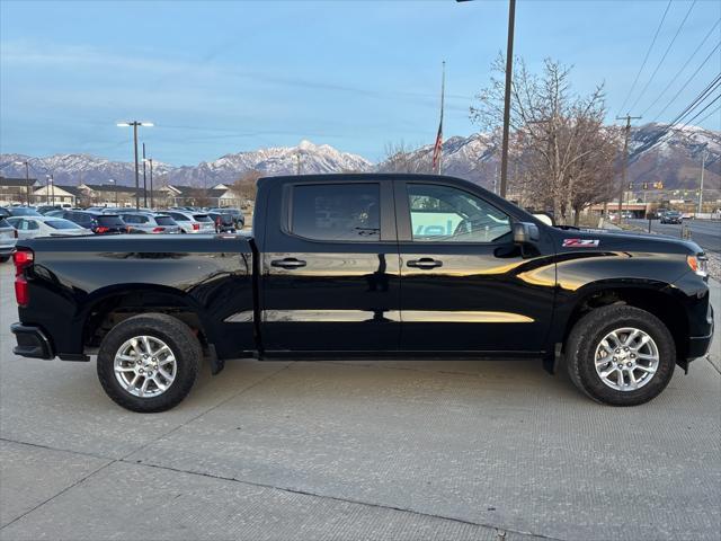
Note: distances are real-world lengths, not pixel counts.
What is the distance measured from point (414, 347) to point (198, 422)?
5.86 ft

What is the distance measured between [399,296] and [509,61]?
11.3 metres

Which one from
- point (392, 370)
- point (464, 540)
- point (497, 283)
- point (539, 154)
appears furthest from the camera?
point (539, 154)

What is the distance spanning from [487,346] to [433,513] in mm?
1793

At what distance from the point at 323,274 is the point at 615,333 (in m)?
2.36

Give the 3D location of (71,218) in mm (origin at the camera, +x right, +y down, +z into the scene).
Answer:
(-12282, -2227, 24516)

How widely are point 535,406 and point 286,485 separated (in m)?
2.28

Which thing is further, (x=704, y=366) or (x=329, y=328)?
(x=704, y=366)

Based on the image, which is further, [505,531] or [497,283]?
[497,283]

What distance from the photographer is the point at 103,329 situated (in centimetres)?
501

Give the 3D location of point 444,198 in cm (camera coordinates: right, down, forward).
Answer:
(68, -58, 469)

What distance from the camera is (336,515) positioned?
3.10 meters

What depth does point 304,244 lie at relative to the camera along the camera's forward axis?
4.58 meters

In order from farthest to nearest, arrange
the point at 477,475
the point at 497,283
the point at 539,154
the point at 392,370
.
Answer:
1. the point at 539,154
2. the point at 392,370
3. the point at 497,283
4. the point at 477,475

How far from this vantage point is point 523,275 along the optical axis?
4520mm

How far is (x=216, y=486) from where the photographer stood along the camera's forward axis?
3.46 m

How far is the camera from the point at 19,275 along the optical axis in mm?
4648

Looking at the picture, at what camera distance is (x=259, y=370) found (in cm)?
588

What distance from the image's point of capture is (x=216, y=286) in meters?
4.54

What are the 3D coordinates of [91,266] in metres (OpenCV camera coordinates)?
(-2.13, -0.03, 4.56)

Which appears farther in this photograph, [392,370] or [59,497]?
[392,370]

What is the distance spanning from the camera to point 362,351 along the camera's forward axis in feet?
15.3

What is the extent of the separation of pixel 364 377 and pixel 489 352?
1.42m
